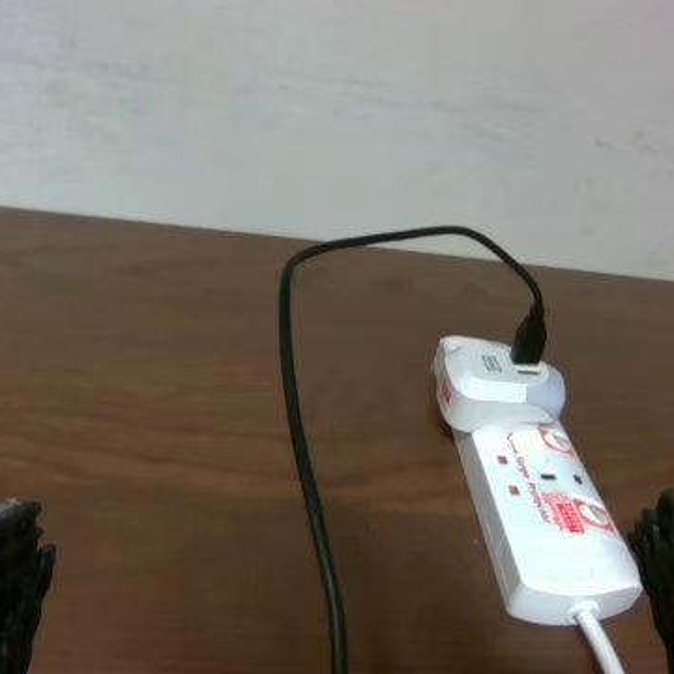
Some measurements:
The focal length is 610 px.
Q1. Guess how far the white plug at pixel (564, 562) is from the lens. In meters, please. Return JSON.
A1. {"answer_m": 0.271}

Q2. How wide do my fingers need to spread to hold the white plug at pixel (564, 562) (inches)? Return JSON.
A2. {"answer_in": 2.4}

